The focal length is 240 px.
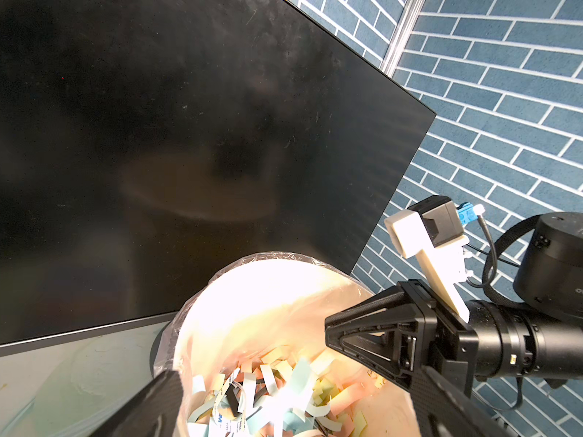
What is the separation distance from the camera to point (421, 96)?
26.86 inches

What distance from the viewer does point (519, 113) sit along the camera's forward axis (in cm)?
53.3

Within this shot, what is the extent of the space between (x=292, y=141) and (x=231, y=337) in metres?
0.239

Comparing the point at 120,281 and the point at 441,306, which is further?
the point at 120,281

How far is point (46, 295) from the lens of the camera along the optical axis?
23.7 centimetres

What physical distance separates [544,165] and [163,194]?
71.1 cm

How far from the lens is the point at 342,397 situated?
1.116ft

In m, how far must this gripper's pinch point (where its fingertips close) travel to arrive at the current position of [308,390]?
0.318

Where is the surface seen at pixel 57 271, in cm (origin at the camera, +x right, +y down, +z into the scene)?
(-22.0, 4.7, 23.3)

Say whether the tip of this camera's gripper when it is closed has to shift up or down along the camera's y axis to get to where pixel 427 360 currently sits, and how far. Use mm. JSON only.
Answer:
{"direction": "down", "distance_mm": 44}

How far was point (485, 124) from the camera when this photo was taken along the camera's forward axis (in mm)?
577

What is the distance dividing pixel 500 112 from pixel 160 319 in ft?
2.549

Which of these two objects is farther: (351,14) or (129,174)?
(351,14)

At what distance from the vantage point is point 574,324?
0.162 m

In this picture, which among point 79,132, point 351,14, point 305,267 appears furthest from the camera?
point 351,14

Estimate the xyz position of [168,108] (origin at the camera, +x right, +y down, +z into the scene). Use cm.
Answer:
(-10.6, -8.8, 22.0)

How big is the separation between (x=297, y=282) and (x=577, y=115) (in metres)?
0.627

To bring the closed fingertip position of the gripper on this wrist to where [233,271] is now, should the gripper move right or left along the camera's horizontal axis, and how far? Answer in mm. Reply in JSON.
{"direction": "left", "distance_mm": 65}

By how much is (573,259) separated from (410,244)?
0.104 meters

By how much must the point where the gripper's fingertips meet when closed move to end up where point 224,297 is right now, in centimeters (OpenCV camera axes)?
(-7.3, 2.3, 16.3)

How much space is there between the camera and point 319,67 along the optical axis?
274 millimetres

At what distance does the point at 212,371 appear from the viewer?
0.293m

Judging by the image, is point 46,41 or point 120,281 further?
point 120,281

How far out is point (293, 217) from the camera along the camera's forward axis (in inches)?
14.40

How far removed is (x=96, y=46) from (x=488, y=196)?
0.729m

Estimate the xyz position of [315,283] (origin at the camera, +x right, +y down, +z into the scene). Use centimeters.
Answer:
(3.2, 8.2, 31.7)

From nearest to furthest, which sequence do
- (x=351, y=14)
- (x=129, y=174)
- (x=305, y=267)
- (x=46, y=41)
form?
(x=46, y=41) → (x=129, y=174) → (x=305, y=267) → (x=351, y=14)
